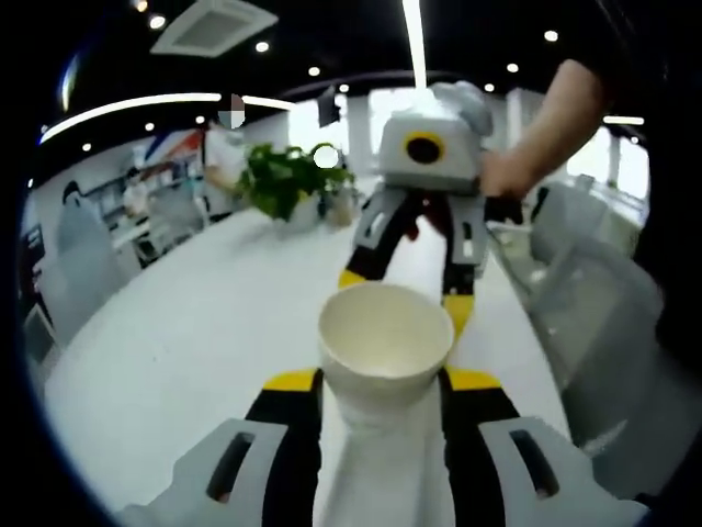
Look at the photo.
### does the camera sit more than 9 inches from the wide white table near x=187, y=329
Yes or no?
Yes.

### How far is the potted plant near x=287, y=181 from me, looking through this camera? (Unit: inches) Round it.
I'd say 23 inches.

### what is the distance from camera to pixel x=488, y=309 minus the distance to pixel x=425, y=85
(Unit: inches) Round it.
I'd say -132 inches.

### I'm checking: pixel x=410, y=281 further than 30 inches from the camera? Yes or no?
No.

